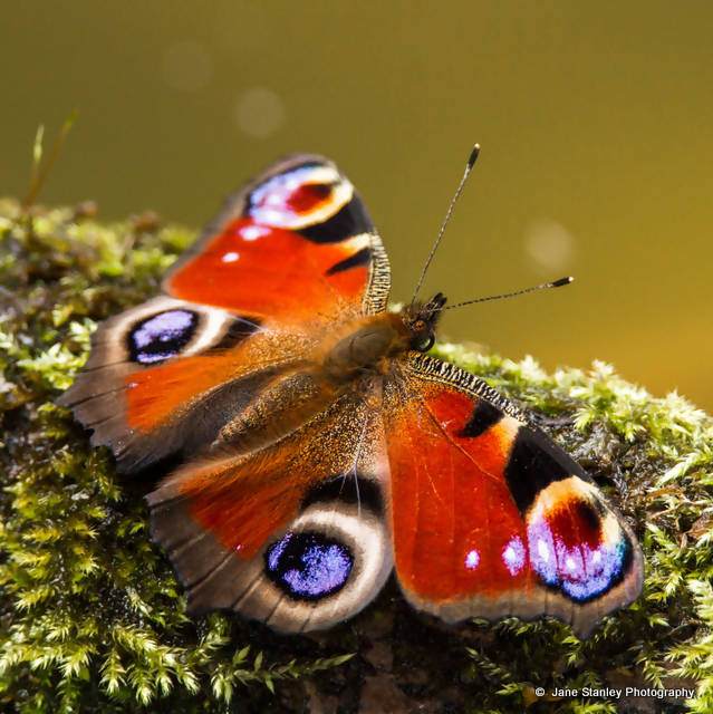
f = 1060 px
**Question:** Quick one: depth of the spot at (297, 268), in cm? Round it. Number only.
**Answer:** 12

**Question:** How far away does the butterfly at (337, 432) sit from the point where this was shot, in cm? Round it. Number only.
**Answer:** 10

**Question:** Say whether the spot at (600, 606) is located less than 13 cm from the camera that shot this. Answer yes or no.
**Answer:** yes

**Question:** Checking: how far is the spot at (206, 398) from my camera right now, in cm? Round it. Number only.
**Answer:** 10

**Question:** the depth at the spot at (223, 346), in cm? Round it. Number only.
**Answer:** 11

